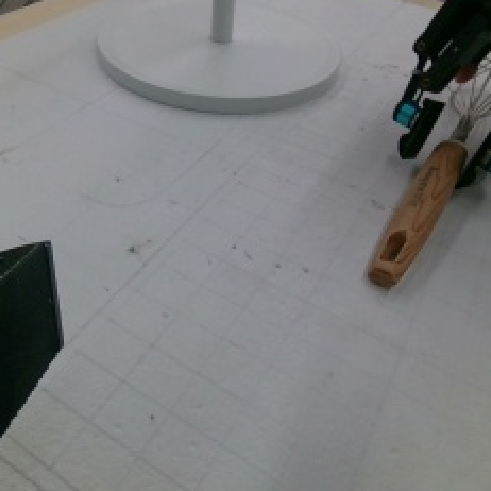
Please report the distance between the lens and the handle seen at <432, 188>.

26 centimetres from the camera.

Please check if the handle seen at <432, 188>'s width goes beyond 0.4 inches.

Yes

